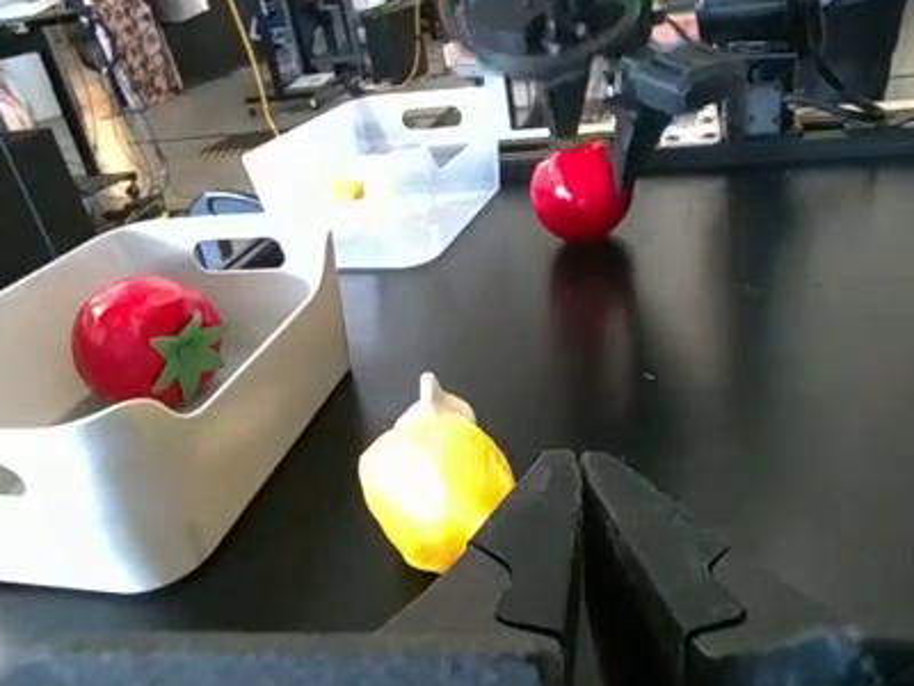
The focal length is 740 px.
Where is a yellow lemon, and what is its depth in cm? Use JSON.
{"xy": [437, 481], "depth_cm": 24.5}
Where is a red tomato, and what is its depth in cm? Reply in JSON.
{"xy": [149, 323], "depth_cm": 34.0}
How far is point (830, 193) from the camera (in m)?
0.529
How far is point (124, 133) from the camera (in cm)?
384.4
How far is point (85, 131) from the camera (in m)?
3.592
